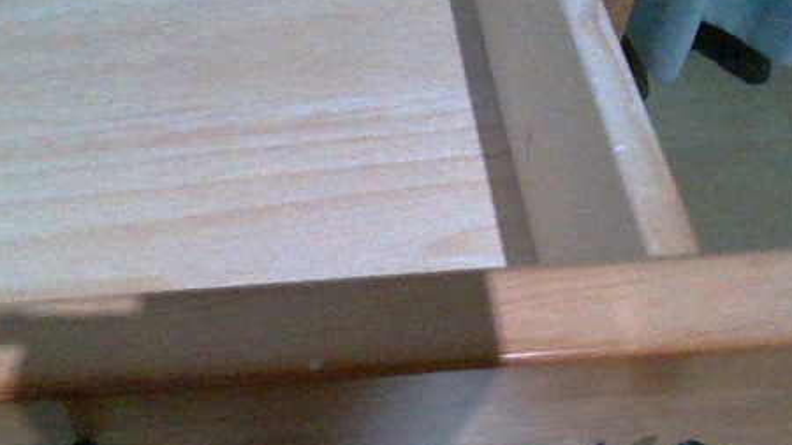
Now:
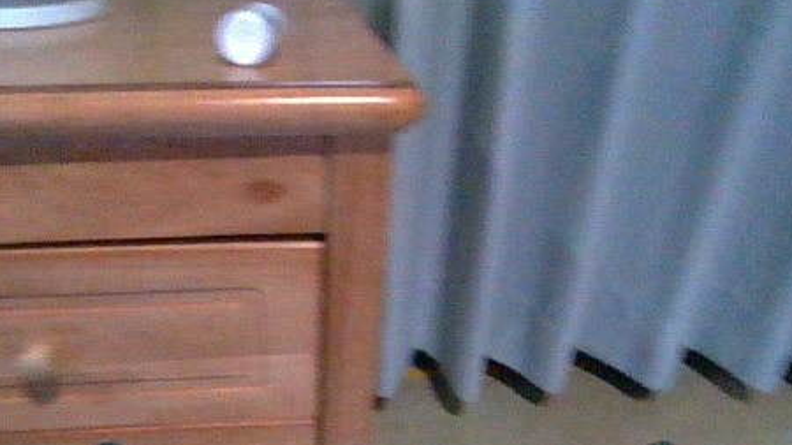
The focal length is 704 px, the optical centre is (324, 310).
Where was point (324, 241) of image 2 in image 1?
out of view
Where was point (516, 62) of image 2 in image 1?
out of view
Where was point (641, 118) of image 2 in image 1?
out of view
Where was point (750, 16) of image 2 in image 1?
out of view
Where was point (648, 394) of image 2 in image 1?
out of view
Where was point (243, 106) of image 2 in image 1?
out of view
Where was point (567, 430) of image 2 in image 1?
[779, 141]
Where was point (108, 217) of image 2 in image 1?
out of view
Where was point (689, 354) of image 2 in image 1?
out of view
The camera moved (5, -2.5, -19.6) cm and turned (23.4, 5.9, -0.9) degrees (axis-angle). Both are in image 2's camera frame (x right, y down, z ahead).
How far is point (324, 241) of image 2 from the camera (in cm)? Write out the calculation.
In image 1: out of view, so can't triangulate
Depth: about 45.1 cm
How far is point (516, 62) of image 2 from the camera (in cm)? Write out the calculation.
In image 1: out of view, so can't triangulate
Depth: about 69.7 cm
